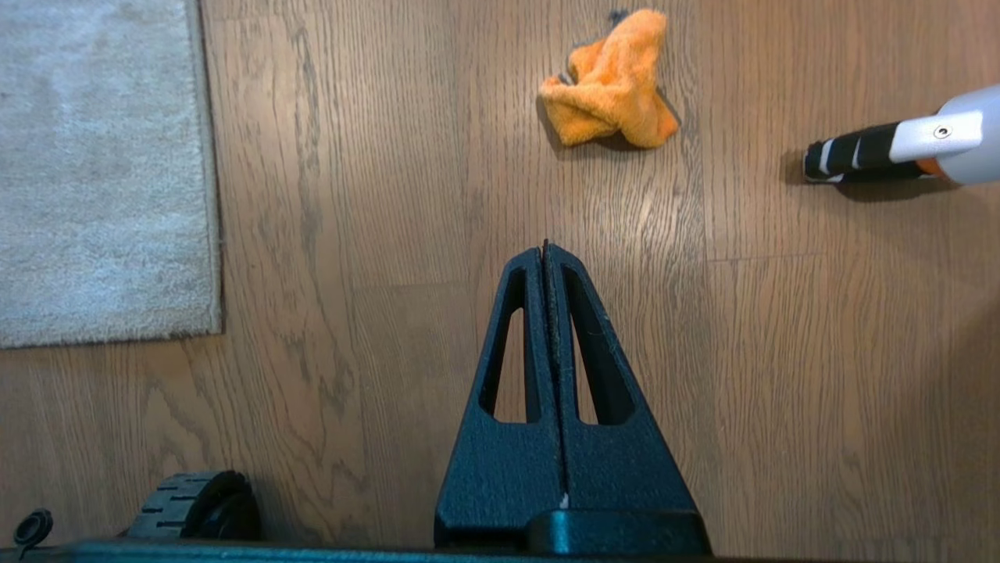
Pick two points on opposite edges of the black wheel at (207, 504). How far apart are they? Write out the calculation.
True size ≈ 11.2 cm
Edge pixels: (145, 503), (258, 505)
Apparent size = √((258 - 145)² + (505 - 503)²) = 113 px
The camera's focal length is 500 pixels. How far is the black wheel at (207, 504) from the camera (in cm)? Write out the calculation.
Depth = focal length × true size / apparent size = 500 × 11.2 / 113 = 49.6 cm
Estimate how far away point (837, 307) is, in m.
0.526
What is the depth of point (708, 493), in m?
0.535
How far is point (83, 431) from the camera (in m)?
0.561
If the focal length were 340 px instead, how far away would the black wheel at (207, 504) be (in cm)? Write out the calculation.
Depth = focal length × true size / apparent size = 340 × 11.2 / 113 = 33.7 cm
